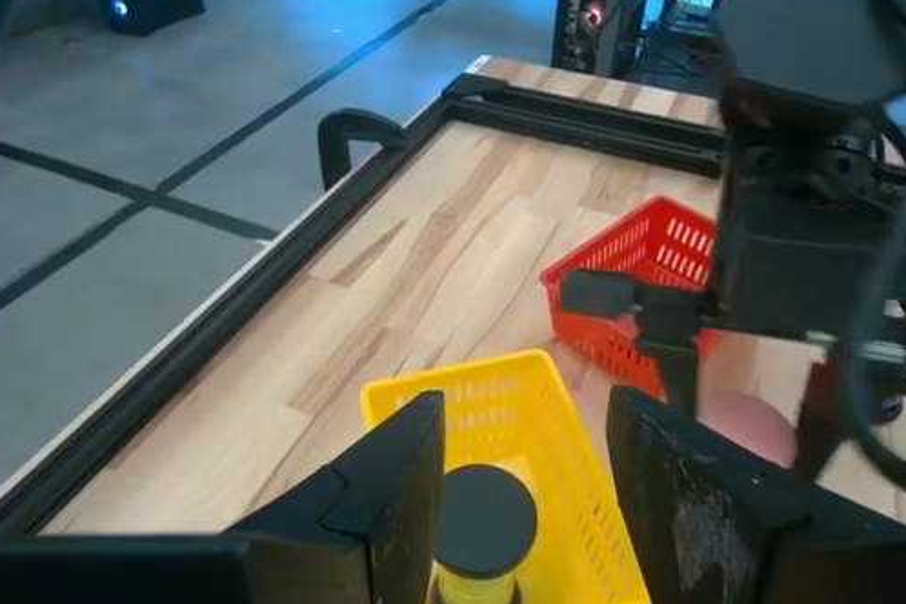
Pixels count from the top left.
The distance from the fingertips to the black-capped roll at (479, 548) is 0.134 m.
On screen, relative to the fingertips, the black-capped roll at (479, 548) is lower.
